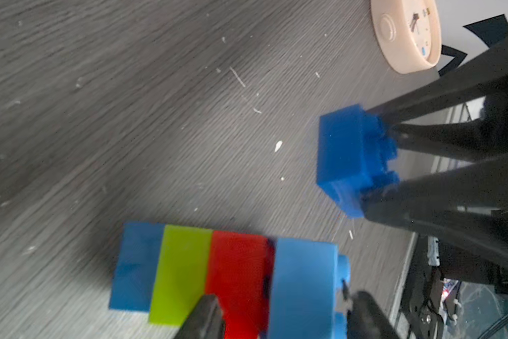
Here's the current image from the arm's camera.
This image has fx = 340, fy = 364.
After going 6 cm forward, am I still short of the blue end brick near (356, 148)?
=> Nope.
After going 20 cm forward, am I still short of the cream clock near (403, 1)?
=> Yep.
Please tell me if, in the camera image, the end effector must shift up or down to be aimed at the cream clock near (403, 1).
=> Up.
Which way should you move, and how far in each direction, so you point directly at the blue end brick near (356, 148)?
=> 2.7 cm right / 2.7 cm up.
For the cream clock near (403, 1), what's the left/right correction for the gripper?
=> 13.8 cm right.
